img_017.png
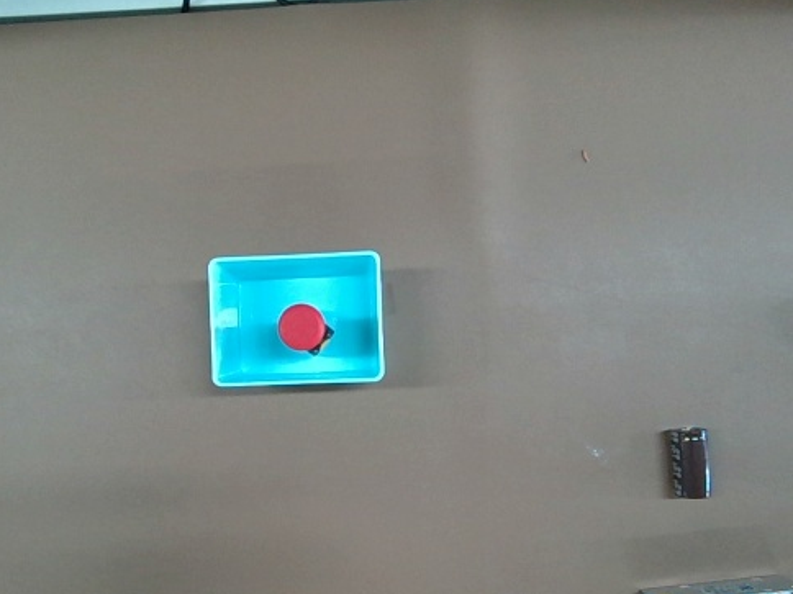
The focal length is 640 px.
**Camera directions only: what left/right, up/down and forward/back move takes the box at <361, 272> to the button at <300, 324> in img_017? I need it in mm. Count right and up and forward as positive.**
(-50, -53, -61)

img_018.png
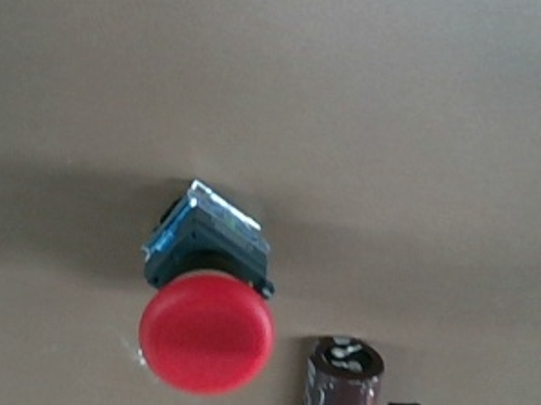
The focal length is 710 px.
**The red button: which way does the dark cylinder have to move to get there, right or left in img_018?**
left

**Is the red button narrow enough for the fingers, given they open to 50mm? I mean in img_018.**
yes

